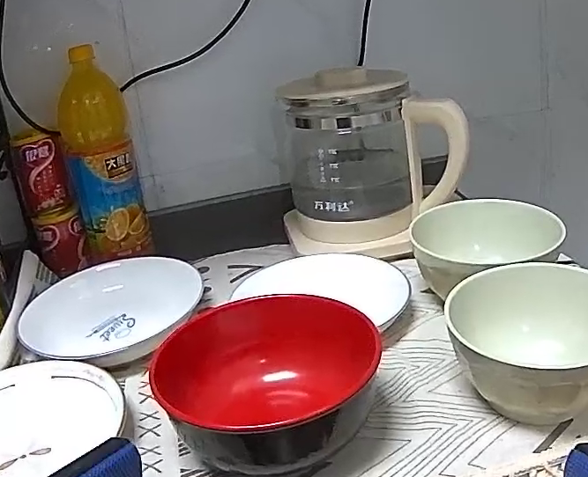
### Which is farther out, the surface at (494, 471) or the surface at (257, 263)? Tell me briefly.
Farther: the surface at (257, 263)

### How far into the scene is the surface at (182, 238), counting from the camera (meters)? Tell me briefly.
Depth: 0.826 m.

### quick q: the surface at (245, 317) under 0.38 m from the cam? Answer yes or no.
no

